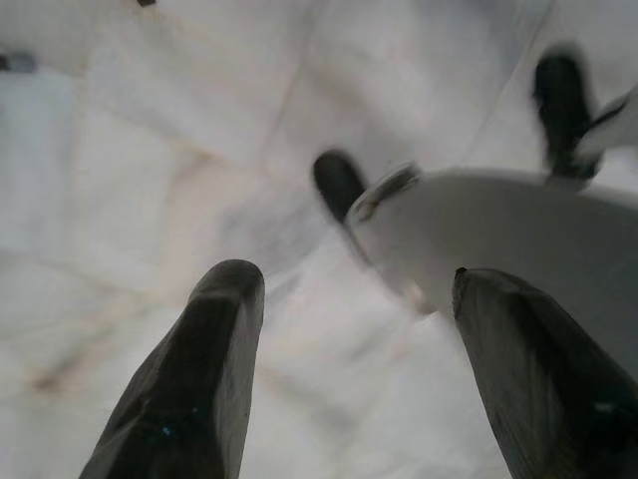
### What's the distance to the spot at pixel x=531, y=293 from the camera position?
about 77 mm

### Kindly provide the distance between the spot at pixel x=277, y=27 and the spot at pixel x=531, y=293.
about 577 mm

### Please give distance of the spot at pixel x=566, y=25 from the spot at pixel x=58, y=432.
about 1141 mm

### Say how far the spot at pixel x=236, y=58 is from the spot at pixel x=566, y=24.
about 463 mm

### Depth estimate for the spot at pixel x=566, y=24, please.
about 557 mm

### I'm trying to figure out if the spot at pixel x=58, y=432 or the spot at pixel x=277, y=27 is closer to the camera. Which?
the spot at pixel x=277, y=27

### how about the spot at pixel x=566, y=25, is it farther than 370 mm from the camera
yes

### The spot at pixel x=236, y=58 is how far from the camera?
about 564 mm

